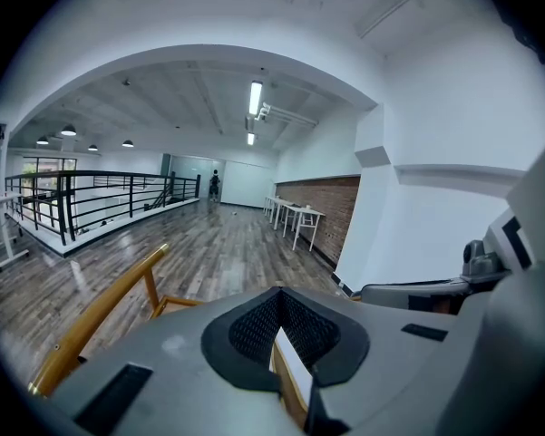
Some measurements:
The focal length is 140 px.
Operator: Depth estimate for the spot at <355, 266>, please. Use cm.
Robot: about 130.7 cm
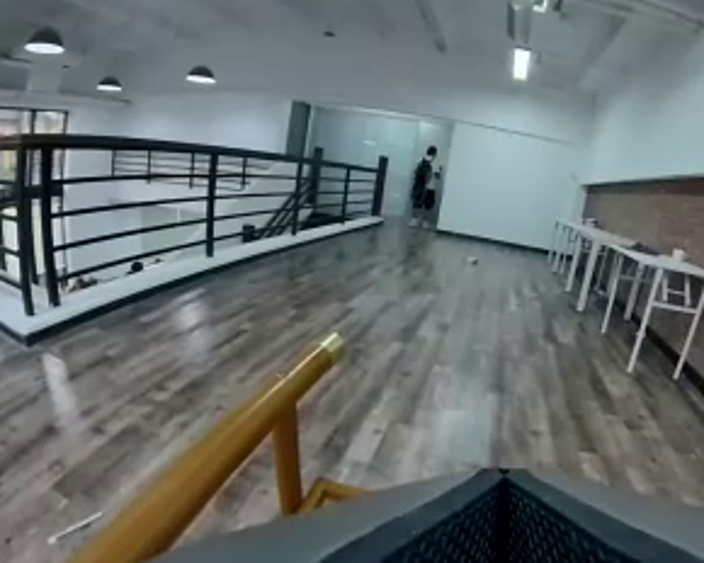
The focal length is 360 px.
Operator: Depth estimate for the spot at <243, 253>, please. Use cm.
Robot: about 365.9 cm
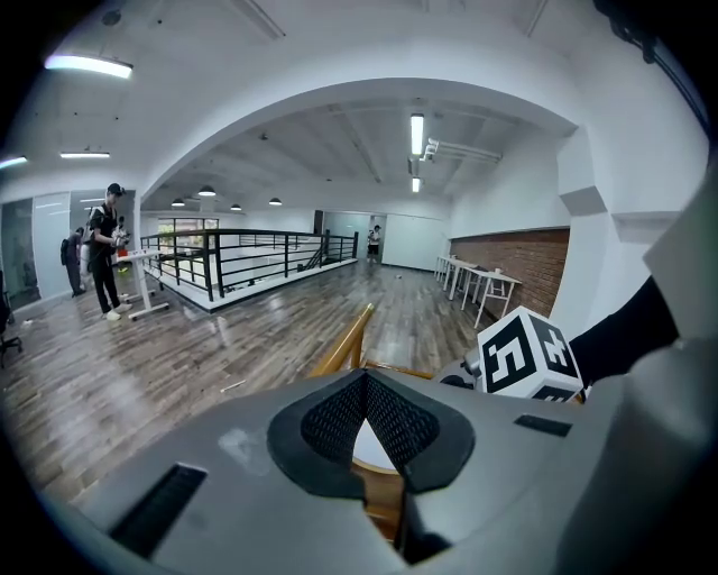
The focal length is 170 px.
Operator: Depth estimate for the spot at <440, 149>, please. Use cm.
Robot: about 231.7 cm
